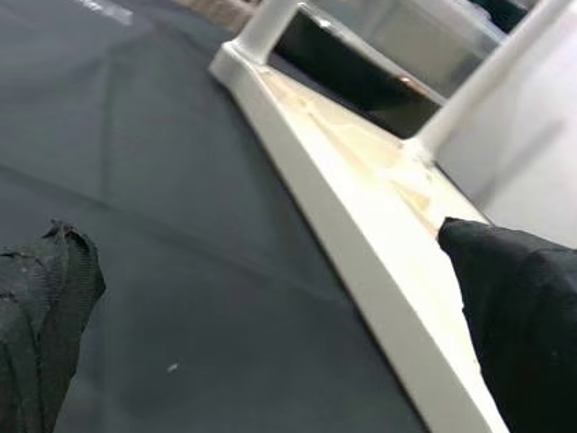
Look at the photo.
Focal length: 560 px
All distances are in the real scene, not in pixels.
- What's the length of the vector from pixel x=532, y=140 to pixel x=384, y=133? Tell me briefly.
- Roughly 29.8 centimeters.
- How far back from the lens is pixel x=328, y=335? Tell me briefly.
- Looks like 35.6 centimeters.
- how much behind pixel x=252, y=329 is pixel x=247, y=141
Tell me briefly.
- 22.7 centimeters more distance.
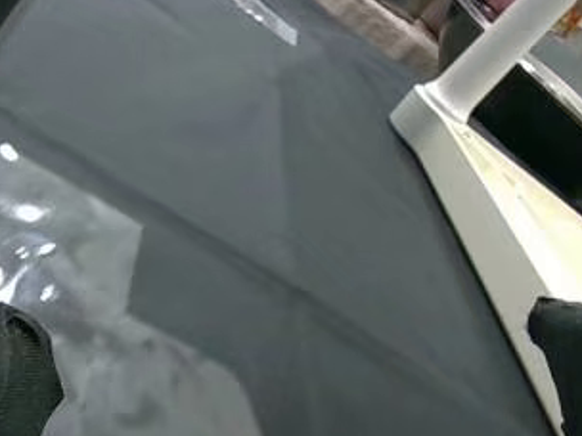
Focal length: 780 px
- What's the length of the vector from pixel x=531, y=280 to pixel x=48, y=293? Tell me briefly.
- Roughly 37.2 centimeters.
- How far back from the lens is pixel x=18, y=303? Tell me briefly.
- Looks like 20.3 centimeters.
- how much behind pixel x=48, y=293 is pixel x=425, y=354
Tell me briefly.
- 15.5 centimeters more distance.
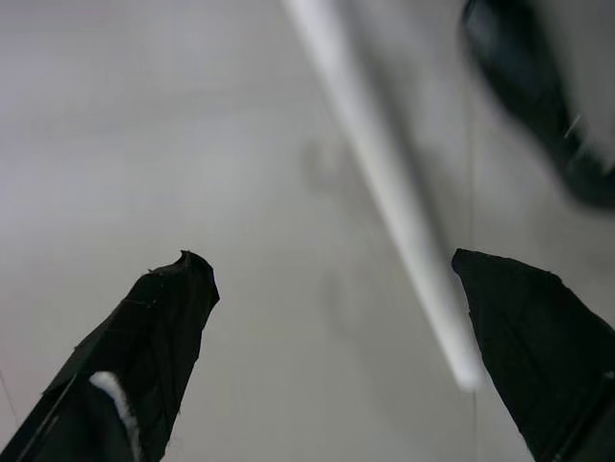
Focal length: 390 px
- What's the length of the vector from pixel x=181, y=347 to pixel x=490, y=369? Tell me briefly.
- Roughly 6.6 centimeters.
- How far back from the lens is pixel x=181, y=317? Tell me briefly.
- Looks like 8.0 centimeters.
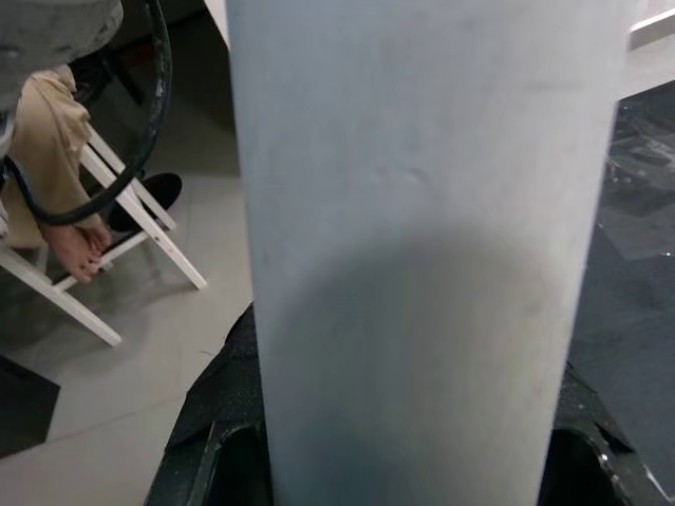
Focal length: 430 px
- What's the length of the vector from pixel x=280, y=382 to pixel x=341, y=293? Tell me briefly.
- Roughly 1.5 centimeters.
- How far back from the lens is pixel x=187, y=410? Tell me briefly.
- Looks like 6.5 centimeters.
